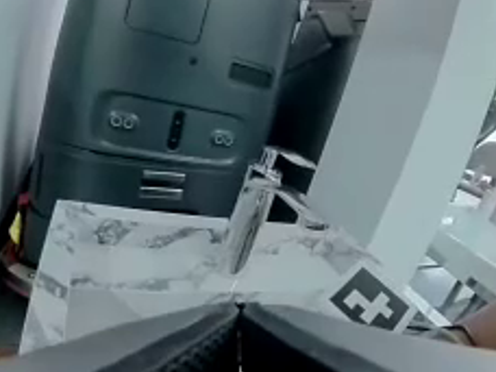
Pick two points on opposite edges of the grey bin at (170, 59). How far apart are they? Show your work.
True size ≈ 51.4 cm
Opposite edges: (54, 62), (277, 100)
Size in the image = √((277 - 54)² + (100 - 62)²) = 226 px
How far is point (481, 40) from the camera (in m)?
0.523
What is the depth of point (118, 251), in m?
0.380
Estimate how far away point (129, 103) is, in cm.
65.5
